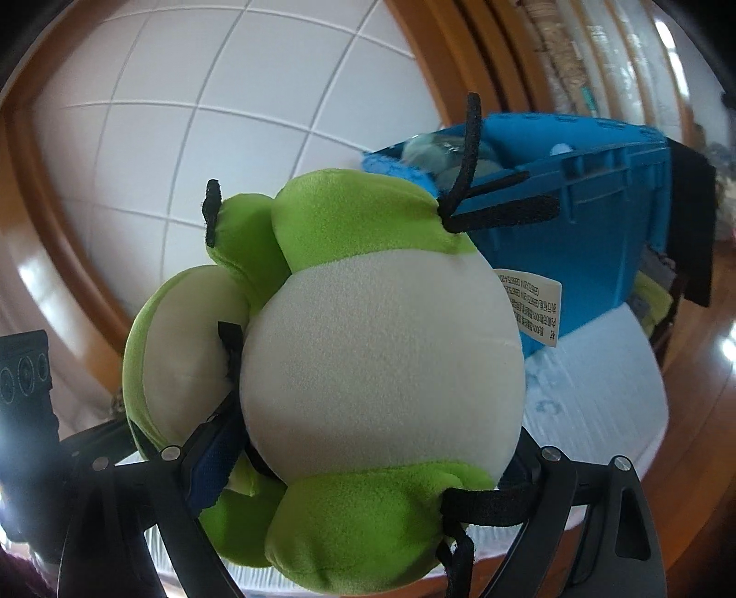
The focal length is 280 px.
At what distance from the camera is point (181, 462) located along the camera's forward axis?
0.213 feet

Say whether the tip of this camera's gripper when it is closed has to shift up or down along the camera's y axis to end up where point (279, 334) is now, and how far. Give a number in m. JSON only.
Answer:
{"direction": "up", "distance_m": 0.031}

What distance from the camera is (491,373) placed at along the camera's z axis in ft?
0.23

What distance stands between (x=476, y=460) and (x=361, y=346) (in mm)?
45

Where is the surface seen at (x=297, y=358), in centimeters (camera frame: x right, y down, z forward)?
(-1.8, 1.2, 7.7)

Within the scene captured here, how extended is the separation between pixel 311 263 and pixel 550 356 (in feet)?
1.35

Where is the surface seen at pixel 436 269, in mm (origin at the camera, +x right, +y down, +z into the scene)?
(21, -13, 77)

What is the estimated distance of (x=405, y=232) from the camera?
0.08 m

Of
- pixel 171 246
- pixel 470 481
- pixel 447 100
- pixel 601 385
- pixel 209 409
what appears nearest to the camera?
pixel 470 481

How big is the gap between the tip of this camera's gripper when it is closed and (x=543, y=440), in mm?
293

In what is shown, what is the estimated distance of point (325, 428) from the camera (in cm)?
7.0

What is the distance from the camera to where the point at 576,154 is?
0.608ft

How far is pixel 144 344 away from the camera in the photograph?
0.09 metres

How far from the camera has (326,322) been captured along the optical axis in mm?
77

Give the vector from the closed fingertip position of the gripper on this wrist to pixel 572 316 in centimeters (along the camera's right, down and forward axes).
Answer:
(31.2, -3.5, 20.9)

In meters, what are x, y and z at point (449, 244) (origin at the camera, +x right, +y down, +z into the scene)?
(0.026, -0.021, 0.080)

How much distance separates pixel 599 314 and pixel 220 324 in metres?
0.51

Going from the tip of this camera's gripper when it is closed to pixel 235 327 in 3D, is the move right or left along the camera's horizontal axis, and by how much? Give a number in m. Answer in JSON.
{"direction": "left", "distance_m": 0.050}

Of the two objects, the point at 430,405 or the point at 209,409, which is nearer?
the point at 430,405

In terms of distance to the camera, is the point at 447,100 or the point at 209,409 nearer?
the point at 209,409

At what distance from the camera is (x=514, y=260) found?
256 mm

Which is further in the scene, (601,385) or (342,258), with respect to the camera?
(601,385)

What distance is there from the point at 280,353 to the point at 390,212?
2.05 inches

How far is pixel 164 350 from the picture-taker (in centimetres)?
9.1

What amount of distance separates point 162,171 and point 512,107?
1.27 meters

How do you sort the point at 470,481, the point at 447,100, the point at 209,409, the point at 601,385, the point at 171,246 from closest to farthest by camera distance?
1. the point at 470,481
2. the point at 209,409
3. the point at 601,385
4. the point at 447,100
5. the point at 171,246

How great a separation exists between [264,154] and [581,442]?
108.0 cm
